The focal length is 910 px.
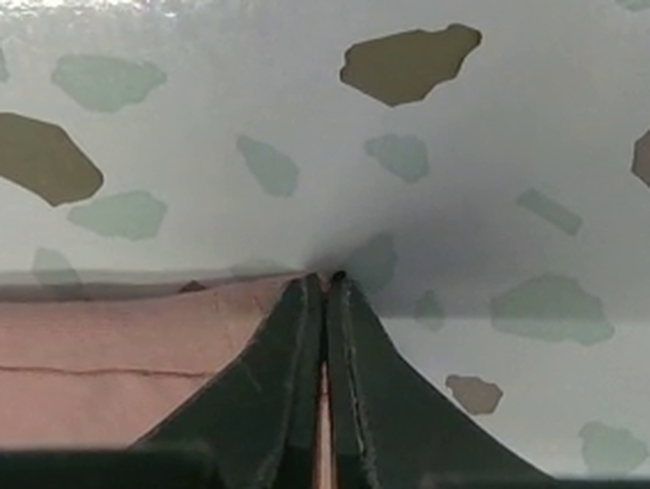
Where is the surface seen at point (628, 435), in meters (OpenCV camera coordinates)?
(0.054, 0.034, 0.161)

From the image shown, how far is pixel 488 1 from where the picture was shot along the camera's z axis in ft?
0.381

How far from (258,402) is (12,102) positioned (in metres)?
0.071

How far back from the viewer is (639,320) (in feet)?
0.476

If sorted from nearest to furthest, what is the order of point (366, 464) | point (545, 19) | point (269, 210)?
point (366, 464)
point (545, 19)
point (269, 210)

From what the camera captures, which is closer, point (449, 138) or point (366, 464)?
point (366, 464)

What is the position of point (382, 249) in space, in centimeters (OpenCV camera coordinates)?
(0.9, 0.1, 14.4)

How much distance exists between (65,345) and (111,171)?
1.56 inches

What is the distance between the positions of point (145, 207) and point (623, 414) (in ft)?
0.293

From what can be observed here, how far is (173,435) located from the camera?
85 mm

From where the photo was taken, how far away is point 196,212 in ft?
0.477

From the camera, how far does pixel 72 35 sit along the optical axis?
5.07 inches

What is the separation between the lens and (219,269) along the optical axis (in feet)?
0.499

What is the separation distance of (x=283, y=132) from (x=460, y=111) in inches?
1.03

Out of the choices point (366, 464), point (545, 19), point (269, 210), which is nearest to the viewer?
point (366, 464)

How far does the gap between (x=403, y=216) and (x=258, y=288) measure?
0.095ft

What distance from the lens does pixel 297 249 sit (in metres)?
0.147

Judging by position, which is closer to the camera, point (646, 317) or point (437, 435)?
point (437, 435)

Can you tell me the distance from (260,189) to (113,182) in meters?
0.024

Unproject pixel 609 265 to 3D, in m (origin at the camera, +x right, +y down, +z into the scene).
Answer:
(0.044, 0.003, 0.139)

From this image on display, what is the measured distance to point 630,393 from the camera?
0.155 m

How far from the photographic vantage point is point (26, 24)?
0.129 m

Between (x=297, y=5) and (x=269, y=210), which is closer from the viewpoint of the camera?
(x=297, y=5)
